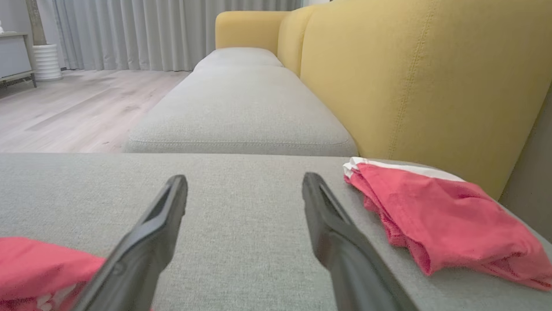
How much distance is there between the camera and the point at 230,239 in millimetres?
267

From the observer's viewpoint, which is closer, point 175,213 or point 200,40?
point 175,213

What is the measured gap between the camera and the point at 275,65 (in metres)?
1.670

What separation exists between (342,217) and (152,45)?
13.037 ft

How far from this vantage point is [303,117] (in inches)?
29.15

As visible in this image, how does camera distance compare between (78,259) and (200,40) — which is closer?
(78,259)

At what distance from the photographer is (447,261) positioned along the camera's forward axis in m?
0.244

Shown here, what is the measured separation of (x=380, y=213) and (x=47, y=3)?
429.6cm

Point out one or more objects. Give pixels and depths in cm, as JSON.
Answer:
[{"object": "yellow backrest", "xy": [420, 68], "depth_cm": 56.9}]

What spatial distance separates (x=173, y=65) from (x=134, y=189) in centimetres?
366.4

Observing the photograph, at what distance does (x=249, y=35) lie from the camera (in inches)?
107.07

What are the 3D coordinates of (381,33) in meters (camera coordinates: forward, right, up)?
(0.665, 0.231, 0.270)

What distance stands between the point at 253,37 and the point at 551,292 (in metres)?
2.795

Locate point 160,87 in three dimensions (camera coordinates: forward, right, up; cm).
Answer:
(262.8, -110.2, 65.3)

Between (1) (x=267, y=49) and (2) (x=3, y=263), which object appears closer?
(2) (x=3, y=263)

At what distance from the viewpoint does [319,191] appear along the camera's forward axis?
0.322 ft

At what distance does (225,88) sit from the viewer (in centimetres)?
95.1

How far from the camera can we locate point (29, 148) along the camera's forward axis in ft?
4.219
